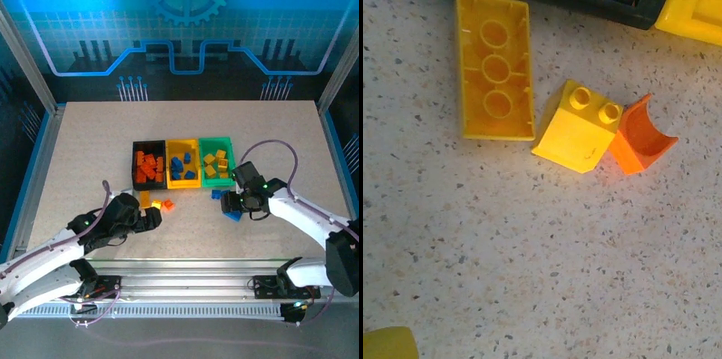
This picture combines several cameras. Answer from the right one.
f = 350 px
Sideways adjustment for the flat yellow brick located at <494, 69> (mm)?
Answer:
left 43 millimeters
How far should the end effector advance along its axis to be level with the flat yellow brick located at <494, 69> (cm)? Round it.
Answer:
approx. 10 centimeters
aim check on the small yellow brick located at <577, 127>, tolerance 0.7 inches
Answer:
no
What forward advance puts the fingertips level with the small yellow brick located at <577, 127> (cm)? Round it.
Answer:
approx. 10 centimeters
